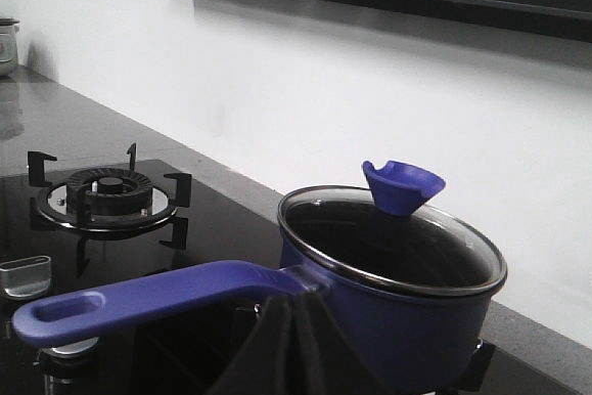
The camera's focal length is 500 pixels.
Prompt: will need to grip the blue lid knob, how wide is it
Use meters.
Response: 0.052 m wide.

